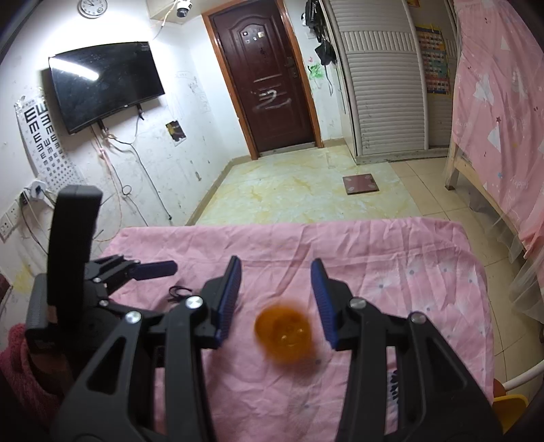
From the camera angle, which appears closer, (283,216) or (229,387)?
(229,387)

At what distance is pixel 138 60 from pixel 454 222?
1.891 metres

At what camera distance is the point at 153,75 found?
3.881 feet

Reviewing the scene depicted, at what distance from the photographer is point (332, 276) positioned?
0.172 meters

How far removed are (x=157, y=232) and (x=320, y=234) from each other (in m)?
0.259

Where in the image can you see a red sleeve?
(20, 367)

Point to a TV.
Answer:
(105, 82)

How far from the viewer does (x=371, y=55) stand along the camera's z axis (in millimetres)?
1194

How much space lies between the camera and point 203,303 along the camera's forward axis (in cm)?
7.4

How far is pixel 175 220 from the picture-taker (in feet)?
5.018

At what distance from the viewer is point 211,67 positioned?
1.906 metres

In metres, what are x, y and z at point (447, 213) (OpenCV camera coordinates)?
(1.153, -0.006, 1.059)

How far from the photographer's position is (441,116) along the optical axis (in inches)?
53.91

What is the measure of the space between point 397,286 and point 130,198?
4.665ft

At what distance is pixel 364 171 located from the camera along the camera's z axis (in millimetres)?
1732

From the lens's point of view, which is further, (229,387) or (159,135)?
(159,135)

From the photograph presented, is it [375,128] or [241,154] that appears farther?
[241,154]

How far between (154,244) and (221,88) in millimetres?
2392

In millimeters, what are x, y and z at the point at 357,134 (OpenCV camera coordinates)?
(721, -709, 1661)
